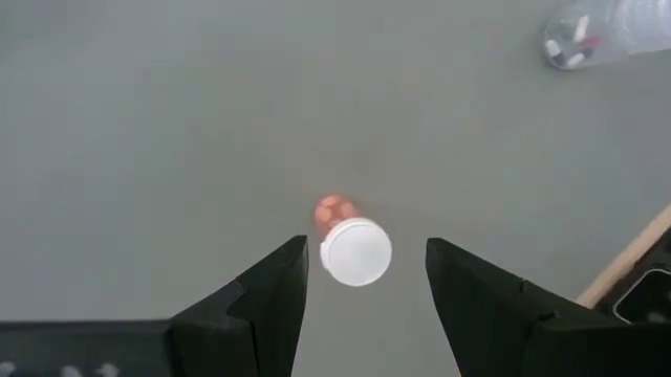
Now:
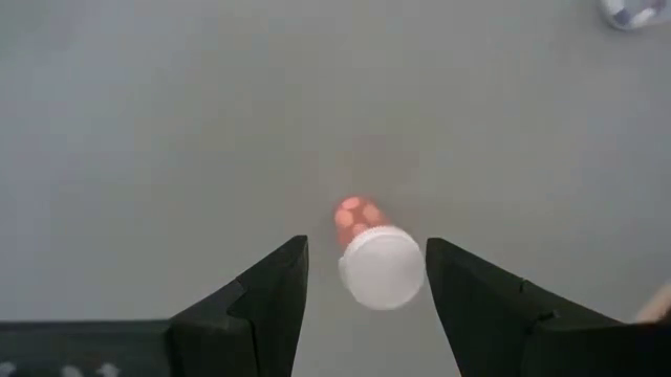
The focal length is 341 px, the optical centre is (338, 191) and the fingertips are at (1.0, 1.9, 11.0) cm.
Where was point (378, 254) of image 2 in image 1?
[352, 239]
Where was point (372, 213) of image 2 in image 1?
[347, 208]
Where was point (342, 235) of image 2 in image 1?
[321, 228]
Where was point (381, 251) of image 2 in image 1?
[354, 237]
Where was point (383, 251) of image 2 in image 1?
[356, 237]
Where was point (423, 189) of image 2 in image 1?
[392, 191]
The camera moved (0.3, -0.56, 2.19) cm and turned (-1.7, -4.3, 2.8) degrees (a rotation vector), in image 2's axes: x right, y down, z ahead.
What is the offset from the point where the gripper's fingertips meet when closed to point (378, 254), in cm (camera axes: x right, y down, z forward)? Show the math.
Match in image 1: (352, 239)
Lens distortion: small
Without the rotation = (352, 239) rotated by (1.7, 4.3, -2.8) degrees = (380, 228)
Shift in y = 228 − 254 = -26 px
Pixels from centre = 228 − 191 = 37 px
Depth = (focal length × move down − pixels from centre × move ahead) / shift = (341 × (-0.56) − 37 × 2.19) / (-26) = (-190.96 − 81.03) / (-26) = -271.99 / (-26) = 10.5 cm
Right of the camera = (x − centre x) × depth / focal length = (378 − 338) × 10.5 / 341 = 1.2 cm
Down from the camera = (y − centre y) × depth / focal length = (254 − 191) × 10.5 / 341 = 1.9 cm
From the fingertips = (right, down, depth) − fingertips = (1.2, 1.9, 10.5) − (1.0, 1.9, 11.0) = (0.2, 0.0, -0.5) cm
Between the fingers? yes
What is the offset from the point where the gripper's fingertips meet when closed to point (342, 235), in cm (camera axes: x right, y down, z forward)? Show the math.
Match in image 1: (321, 228)
Lens distortion: small
Without the rotation = (321, 228) rotated by (1.7, 4.3, -2.8) degrees = (348, 218)
Shift in y = 218 − 235 = -17 px
Pixels from centre = 218 − 191 = 27 px
Depth = (focal length × move down − pixels from centre × move ahead) / shift = (341 × (-0.56) − 27 × 2.19) / (-17) = (-190.96 − 59.13) / (-17) = -250.09 / (-17) = 14.7 cm
Right of the camera = (x − centre x) × depth / focal length = (342 − 338) × 14.7 / 341 = 0.2 cm
Down from the camera = (y − centre y) × depth / focal length = (235 − 191) × 14.7 / 341 = 1.9 cm
From the fingertips = (right, down, depth) − fingertips = (0.2, 1.9, 14.7) − (1.0, 1.9, 11.0) = (-0.8, 0.0, 3.7) cm
Between the fingers? no
